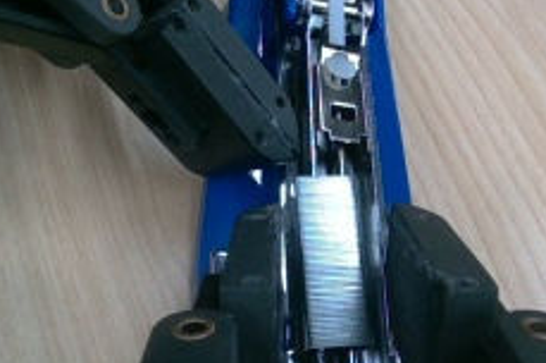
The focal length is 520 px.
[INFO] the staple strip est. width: 10 millimetres
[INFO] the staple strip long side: 30 millimetres
